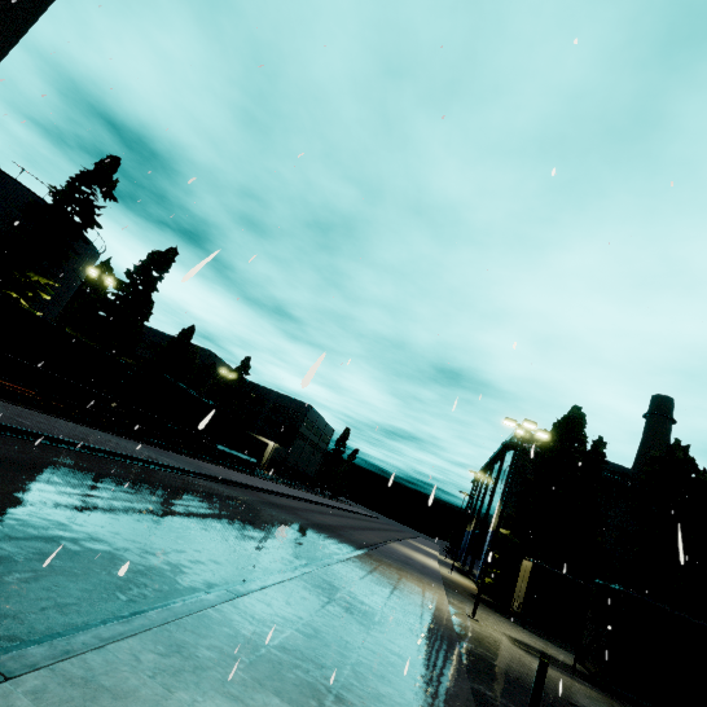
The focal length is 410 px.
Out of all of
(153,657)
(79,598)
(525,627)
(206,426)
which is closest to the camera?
(153,657)

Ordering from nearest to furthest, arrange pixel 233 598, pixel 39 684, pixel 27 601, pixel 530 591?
1. pixel 39 684
2. pixel 27 601
3. pixel 233 598
4. pixel 530 591

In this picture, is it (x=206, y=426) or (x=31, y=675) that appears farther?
(x=206, y=426)

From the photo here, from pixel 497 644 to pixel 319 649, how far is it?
41.6 ft

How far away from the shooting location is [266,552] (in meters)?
15.0

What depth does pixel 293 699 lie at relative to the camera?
573 cm

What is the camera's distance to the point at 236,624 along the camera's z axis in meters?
7.26

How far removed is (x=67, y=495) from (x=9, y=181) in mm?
33011

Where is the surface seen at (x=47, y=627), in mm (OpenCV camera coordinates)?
(-3885, 3486, 5398)

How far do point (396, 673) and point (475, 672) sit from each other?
4.92 m

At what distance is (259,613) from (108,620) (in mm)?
3059

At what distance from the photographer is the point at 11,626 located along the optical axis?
16.8 ft

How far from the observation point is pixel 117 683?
453cm

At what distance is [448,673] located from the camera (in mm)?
9769

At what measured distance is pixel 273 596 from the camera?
31.6ft

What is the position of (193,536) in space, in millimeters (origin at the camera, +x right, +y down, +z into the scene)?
(-4823, 5556, 12708)

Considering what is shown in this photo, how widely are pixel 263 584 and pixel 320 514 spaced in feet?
110

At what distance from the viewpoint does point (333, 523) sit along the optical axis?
38283 millimetres

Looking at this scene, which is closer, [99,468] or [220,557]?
[220,557]

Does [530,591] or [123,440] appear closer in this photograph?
[530,591]

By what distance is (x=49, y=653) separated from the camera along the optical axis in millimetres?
4470

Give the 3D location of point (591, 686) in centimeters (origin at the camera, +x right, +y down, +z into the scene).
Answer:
(948, 1334, 1676)

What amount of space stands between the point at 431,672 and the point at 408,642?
59.8 inches
